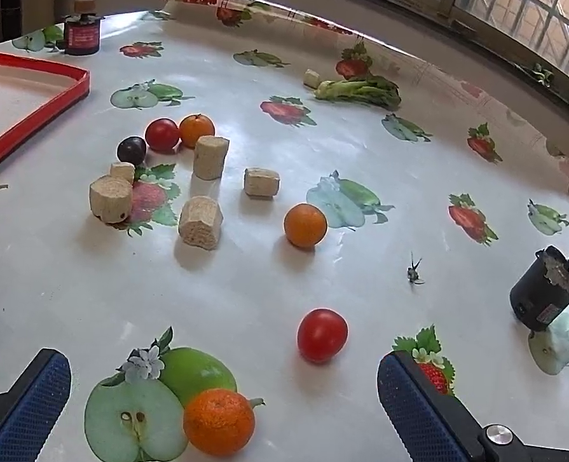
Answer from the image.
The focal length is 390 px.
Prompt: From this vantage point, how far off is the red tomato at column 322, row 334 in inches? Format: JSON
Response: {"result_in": 9.2}

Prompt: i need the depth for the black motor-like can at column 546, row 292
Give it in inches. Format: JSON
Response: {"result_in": 12.0}

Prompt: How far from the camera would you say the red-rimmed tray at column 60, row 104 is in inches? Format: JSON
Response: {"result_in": 13.7}

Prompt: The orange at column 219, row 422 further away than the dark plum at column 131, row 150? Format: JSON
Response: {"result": false}

